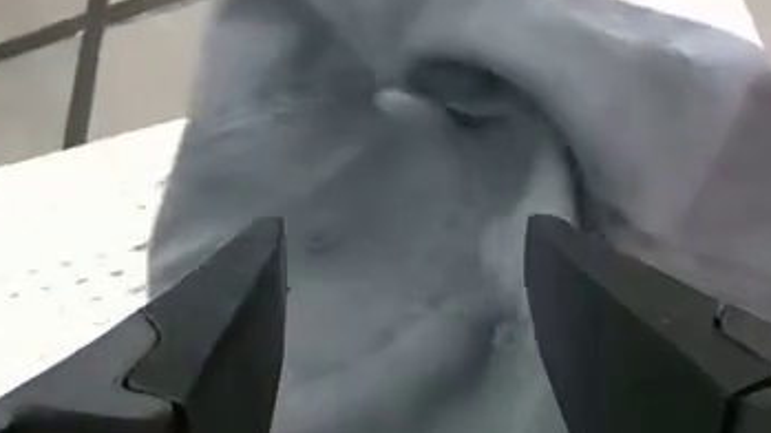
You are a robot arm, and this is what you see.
Operator: Is the cloth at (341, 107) found on the right side of the jaws from the camera's view? (Y/N)
Robot: N.
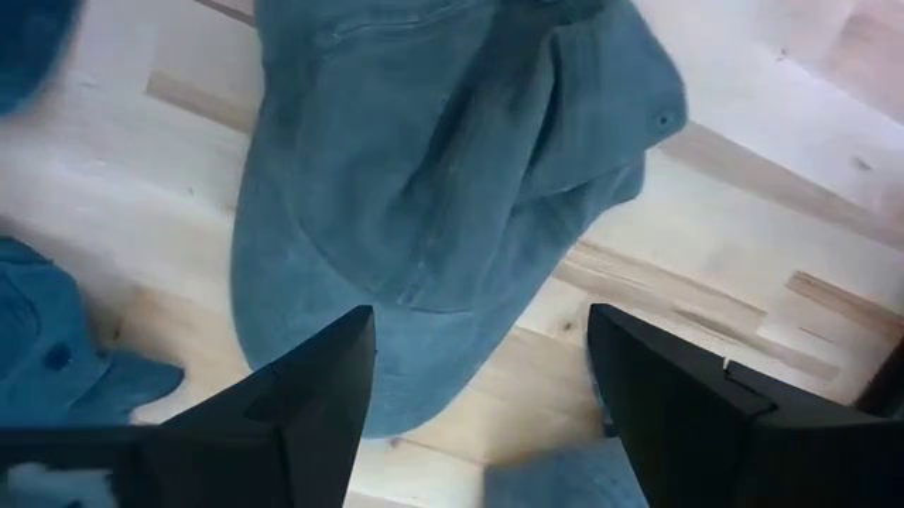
Operator: Is the cloth at (71, 387) found on the right side of the jaws from the camera's view? (Y/N)
Robot: N.
